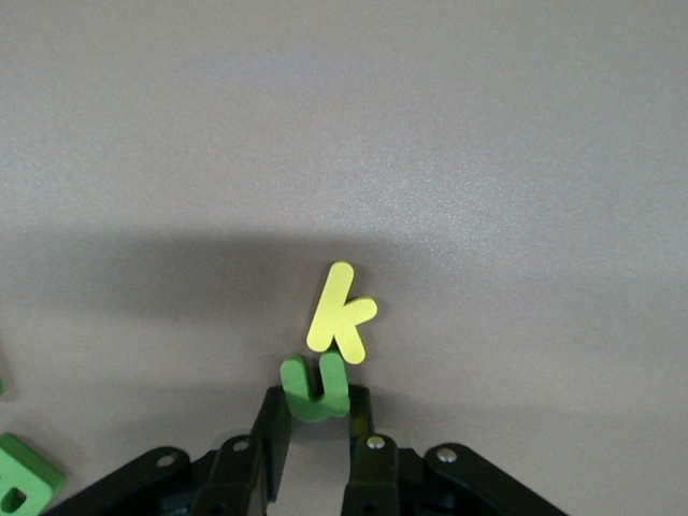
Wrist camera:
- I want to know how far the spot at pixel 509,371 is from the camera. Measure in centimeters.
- Around 15.7 cm
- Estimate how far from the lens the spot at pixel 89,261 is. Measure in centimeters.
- Around 15.0 cm
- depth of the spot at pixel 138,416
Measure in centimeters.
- Around 15.4 cm
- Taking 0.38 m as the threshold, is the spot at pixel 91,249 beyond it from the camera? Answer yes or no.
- No
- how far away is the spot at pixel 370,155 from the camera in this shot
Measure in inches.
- Around 6.0 in
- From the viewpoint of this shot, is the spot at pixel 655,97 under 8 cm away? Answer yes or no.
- No
